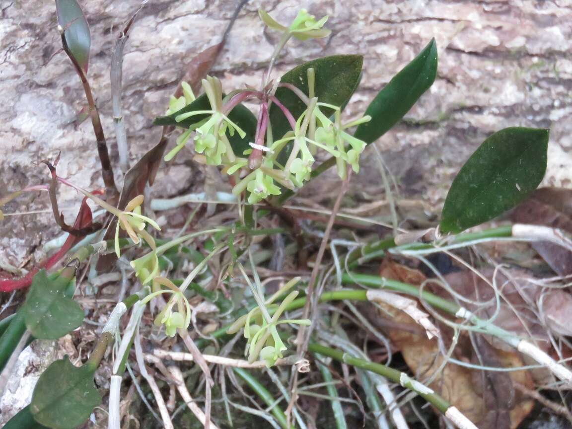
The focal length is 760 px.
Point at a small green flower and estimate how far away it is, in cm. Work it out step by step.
Position in the image: (266, 326)
Edge pixels: (249, 361), (296, 277)
Apparent size = sqrt((296 - 249)^2 + (361 - 277)^2) = 96 px
Actual size ≈ 3.5 cm
Depth = focal length * actual size / apparent size = 760 * 3.5 / 96 = 27.7 cm
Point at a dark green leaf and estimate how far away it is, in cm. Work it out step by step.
Position in the image: (495, 177)
Edge pixels: (441, 230), (545, 129)
Apparent size = sqrt((545 - 441)^2 + (230 - 129)^2) = 145 px
Actual size ≈ 5.8 cm
Depth = focal length * actual size / apparent size = 760 * 5.8 / 145 = 30.4 cm
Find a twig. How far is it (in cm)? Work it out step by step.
Position in the image: (316, 268)
Edge pixels: (297, 354), (349, 169)
Apparent size = sqrt((349 - 297)^2 + (354 - 169)^2) = 192 px
Actual size ≈ 8.4 cm
Depth = focal length * actual size / apparent size = 760 * 8.4 / 192 = 33.2 cm
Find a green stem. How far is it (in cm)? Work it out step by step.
Position in the image: (382, 372)
Edge pixels: (310, 342), (450, 404)
Apparent size = sqrt((450 - 310)^2 + (404 - 342)^2) = 153 px
Actual size ≈ 6.3 cm
Depth = focal length * actual size / apparent size = 760 * 6.3 / 153 = 31.3 cm
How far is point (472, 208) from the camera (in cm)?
31.1
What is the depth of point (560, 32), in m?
0.372
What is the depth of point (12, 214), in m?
0.334
